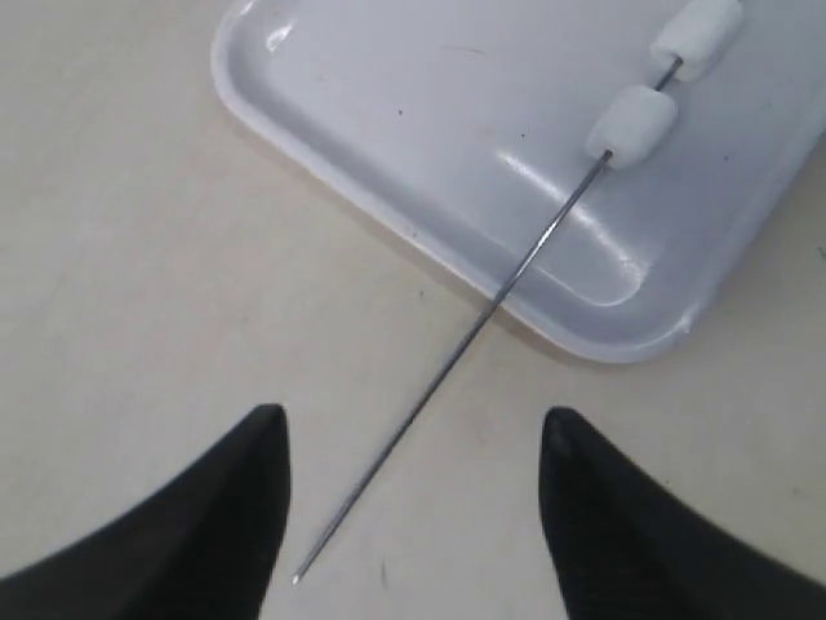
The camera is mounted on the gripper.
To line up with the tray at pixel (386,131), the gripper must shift left.
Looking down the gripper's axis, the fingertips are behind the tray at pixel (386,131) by 13.2 cm.
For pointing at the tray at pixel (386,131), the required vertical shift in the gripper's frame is up.
